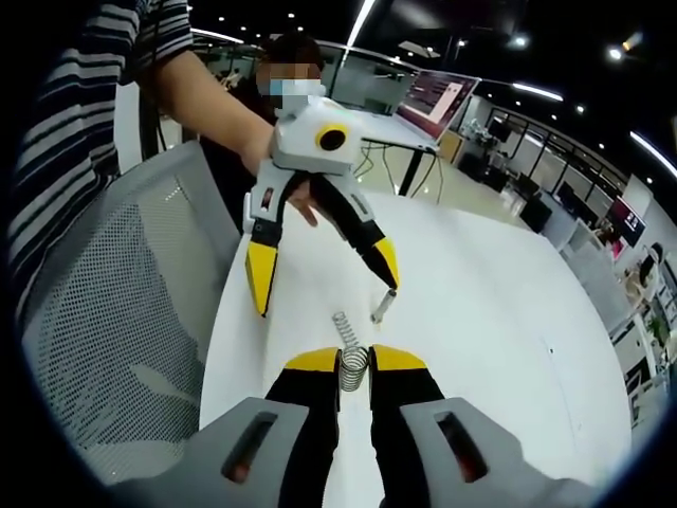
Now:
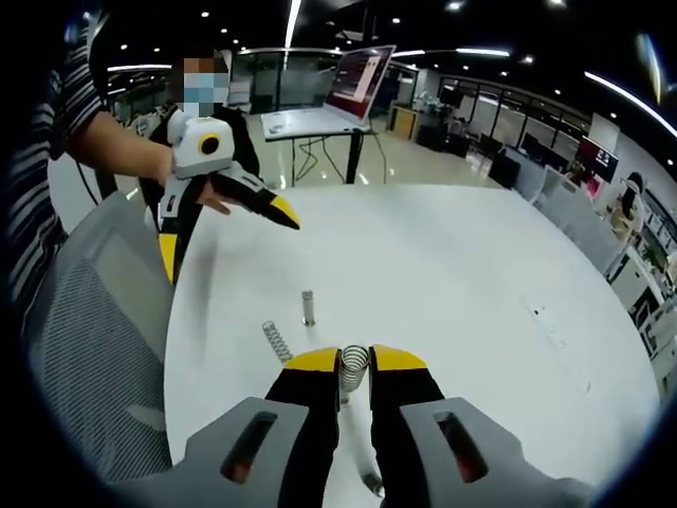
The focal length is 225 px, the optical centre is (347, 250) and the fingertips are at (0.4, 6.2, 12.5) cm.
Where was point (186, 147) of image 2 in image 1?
[299, 130]
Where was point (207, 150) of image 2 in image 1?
[326, 145]
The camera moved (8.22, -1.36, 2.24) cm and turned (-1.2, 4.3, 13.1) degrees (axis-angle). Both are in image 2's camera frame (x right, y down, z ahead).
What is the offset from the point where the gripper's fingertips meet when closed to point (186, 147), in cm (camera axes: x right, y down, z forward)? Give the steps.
In image 1: (299, 130)
Lens distortion: too large to triangulate
Depth by eye: about 17.4 cm
Right of the camera: about -17.0 cm
Down from the camera: about -10.9 cm
Offset = (right, down, depth) - fingertips = (-17.0, -10.9, 17.4) - (0.4, 6.2, 12.5) = (-17.4, -17.1, 4.9) cm
If I closed now, would that point be between the fingertips? no
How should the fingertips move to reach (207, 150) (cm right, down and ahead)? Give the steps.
In image 1: (326, 145)
Lens distortion: too large to triangulate
Depth by eye: about 19.3 cm
Right of the camera: about -15.2 cm
Down from the camera: about -10.8 cm
Offset = (right, down, depth) - fingertips = (-15.2, -10.8, 19.3) - (0.4, 6.2, 12.5) = (-15.6, -17.0, 6.8) cm
If I closed now, would that point be between the fingertips? no
